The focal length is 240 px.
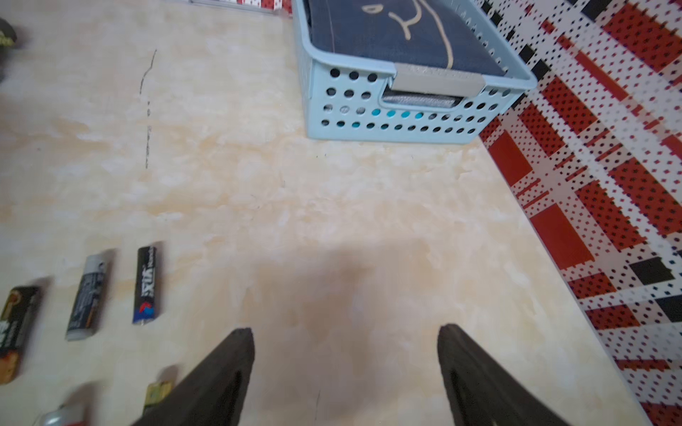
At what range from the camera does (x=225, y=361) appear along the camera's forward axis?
0.272ft

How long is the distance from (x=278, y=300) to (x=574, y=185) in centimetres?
33.0

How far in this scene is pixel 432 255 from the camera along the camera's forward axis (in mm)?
204

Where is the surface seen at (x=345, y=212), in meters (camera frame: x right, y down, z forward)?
(0.001, 0.002, 0.206)

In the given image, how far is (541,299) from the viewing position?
20.5cm

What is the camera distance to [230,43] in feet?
0.932

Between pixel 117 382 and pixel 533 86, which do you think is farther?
pixel 533 86

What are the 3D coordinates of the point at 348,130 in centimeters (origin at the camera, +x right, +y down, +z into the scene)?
(0.5, -7.2, 23.1)

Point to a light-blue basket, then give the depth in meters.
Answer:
(391, 122), 0.231 meters

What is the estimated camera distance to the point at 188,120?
218 millimetres

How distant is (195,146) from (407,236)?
0.197 meters

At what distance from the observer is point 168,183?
0.185 m

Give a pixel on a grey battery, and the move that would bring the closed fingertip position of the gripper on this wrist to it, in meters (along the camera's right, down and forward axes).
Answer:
(88, 295), offset (-0.146, -0.005, 0.040)

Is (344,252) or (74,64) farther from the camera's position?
(74,64)

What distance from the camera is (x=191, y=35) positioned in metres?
0.276

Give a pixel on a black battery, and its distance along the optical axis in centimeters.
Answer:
(147, 284), 14.3 centimeters

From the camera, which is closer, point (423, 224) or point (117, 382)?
point (117, 382)

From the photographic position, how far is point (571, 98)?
0.883ft

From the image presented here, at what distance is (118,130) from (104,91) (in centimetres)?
4.9

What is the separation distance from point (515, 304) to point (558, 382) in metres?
0.053
